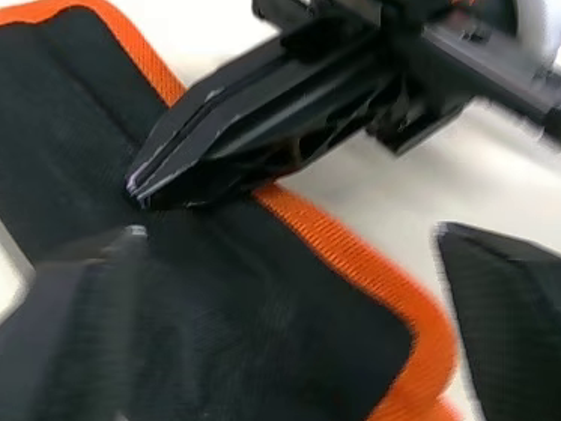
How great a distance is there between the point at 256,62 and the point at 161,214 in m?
0.048

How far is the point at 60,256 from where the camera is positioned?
7.9cm

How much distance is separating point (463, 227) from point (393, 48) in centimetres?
7.3

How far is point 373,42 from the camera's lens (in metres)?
0.155

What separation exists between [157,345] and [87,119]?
0.076 metres

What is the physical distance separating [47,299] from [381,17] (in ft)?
0.369

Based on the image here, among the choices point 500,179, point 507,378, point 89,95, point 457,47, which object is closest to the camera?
point 507,378

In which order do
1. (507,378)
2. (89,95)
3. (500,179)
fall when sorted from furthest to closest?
(500,179) → (89,95) → (507,378)

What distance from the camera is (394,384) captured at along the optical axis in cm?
14.0

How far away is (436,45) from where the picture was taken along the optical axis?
0.140m

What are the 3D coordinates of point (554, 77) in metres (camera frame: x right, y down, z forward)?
(0.060, -0.029, 0.131)

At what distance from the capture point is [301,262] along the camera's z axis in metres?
0.155

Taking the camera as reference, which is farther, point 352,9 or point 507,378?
point 352,9

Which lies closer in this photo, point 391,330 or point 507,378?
point 507,378

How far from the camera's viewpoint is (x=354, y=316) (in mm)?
149

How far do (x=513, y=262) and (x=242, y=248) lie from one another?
0.295 feet

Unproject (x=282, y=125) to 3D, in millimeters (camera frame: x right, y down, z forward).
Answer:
(0, -21, 146)

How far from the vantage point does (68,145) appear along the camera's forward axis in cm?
16.0

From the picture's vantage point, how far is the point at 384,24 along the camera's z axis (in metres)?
0.149

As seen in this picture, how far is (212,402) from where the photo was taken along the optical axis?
0.127 m

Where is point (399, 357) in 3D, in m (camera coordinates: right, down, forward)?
(0.028, 0.035, 0.144)

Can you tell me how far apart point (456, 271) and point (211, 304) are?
0.200 ft

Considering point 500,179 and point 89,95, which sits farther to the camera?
point 500,179
